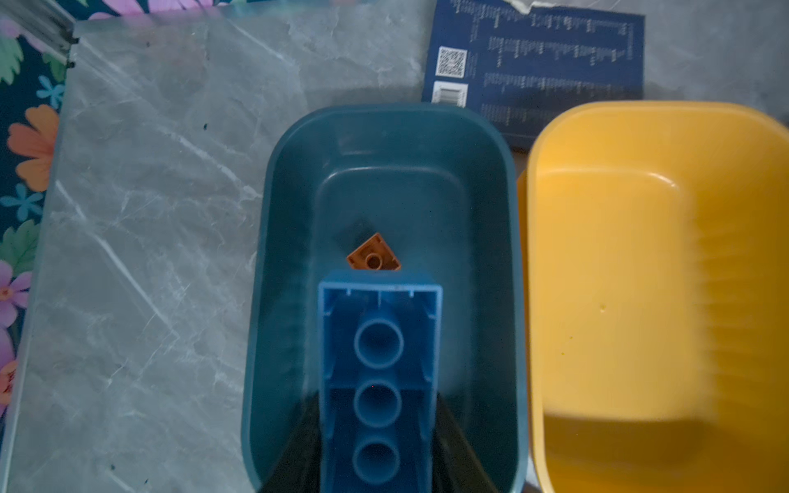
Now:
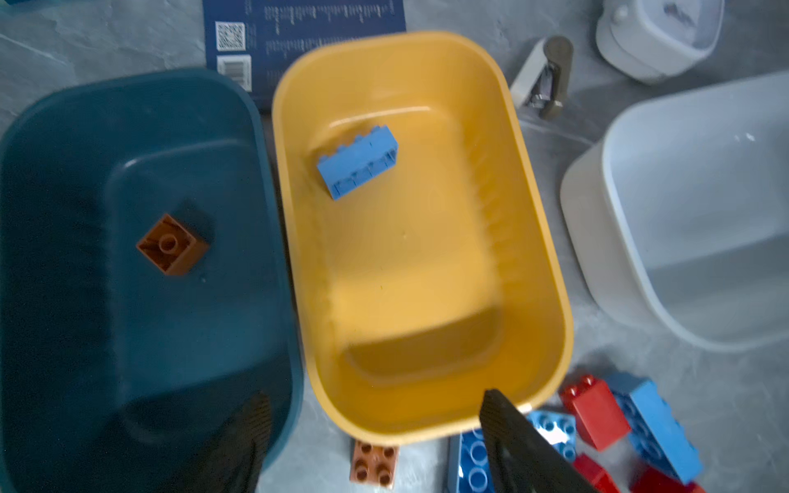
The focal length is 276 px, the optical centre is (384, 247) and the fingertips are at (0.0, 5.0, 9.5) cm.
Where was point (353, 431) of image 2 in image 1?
out of view
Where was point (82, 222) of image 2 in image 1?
[300, 223]
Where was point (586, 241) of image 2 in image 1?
out of view
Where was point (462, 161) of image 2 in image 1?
[686, 243]
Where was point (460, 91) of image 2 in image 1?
[725, 171]
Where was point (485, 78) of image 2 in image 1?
[779, 167]
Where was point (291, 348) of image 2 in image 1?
[521, 402]
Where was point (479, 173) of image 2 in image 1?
[717, 265]
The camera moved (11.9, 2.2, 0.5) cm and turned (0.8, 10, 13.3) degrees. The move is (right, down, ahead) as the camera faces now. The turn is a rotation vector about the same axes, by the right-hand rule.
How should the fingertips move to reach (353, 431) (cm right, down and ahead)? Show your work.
Same point in image 1: out of view, so can't triangulate
Depth ≈ 15.7 cm
Right of the camera ≈ -1.7 cm
Down from the camera ≈ 9.9 cm
From the fingertips = (right, down, depth) - fingertips = (-1.7, 9.9, 15.7) - (0.0, 5.0, 9.5) = (-1.7, 4.9, 6.2) cm
If I closed now, would that point be between the fingertips? no
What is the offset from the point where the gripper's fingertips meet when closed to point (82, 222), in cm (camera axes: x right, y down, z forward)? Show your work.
Same point in image 1: (300, 223)
Lens distortion: small
With the camera's turn undone = (300, 223) rotated by (-0.8, -10, -13.3) degrees = (241, 252)
Disparity in x = 241 - 82 = 159 px
Pixels from centre = 241 - 384 = -143 px
Depth = (focal length · move right - pixels from centre · move ahead) / disparity = (276 · 11.9 - (-143) · 0.5) / 159 = (3284.4 - (-71.5)) / 159 = 3355.9 / 159 = 21.1 cm
Right of the camera = (x - centre x) · depth / focal length = (82 - 384) · 21.1 / 276 = -23.1 cm
Down from the camera = (y - centre y) · depth / focal length = (222 - 247) · 21.1 / 276 = -1.9 cm
From the fingertips = (right, down, depth) - fingertips = (-23.1, -1.9, 21.1) - (0.0, 5.0, 9.5) = (-23.1, -6.9, 11.6) cm
If I closed now, would that point be between the fingertips? no
